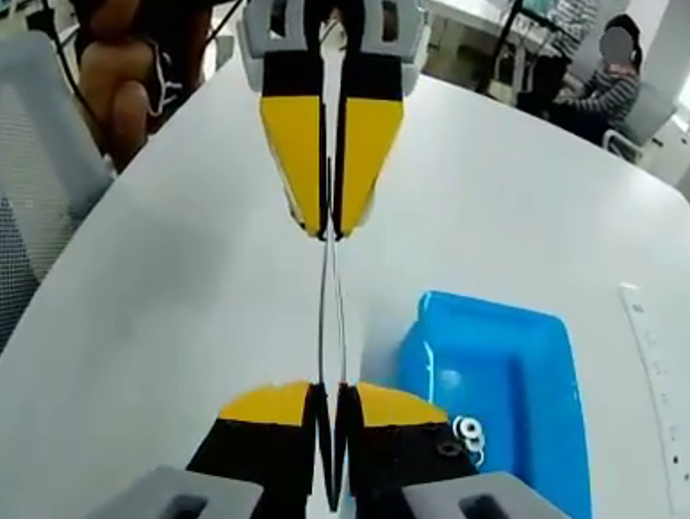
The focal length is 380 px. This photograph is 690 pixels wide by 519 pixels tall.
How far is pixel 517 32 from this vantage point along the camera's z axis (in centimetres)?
162.2

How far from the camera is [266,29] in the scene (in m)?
0.125

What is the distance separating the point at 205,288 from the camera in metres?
0.258

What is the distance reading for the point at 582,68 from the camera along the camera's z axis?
211.7 cm

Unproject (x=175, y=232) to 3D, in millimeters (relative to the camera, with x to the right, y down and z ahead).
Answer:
(-135, -19, 280)

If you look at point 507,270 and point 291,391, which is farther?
point 507,270

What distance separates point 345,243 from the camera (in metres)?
0.321

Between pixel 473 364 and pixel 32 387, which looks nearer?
pixel 32 387

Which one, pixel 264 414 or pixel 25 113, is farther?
pixel 25 113

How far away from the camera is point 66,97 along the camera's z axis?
0.750 feet

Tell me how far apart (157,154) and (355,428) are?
0.343m

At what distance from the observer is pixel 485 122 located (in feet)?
1.899

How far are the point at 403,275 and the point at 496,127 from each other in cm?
41.1

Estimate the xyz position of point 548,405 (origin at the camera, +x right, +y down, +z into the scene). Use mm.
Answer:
(146, 110, 231)

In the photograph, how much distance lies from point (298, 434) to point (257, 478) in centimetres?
1.7

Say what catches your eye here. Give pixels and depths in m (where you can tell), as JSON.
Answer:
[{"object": "container", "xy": [505, 377], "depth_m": 0.267}, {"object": "tweezers", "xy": [321, 314]}]

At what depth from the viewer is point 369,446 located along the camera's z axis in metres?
0.078

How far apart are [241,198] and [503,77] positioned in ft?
7.569
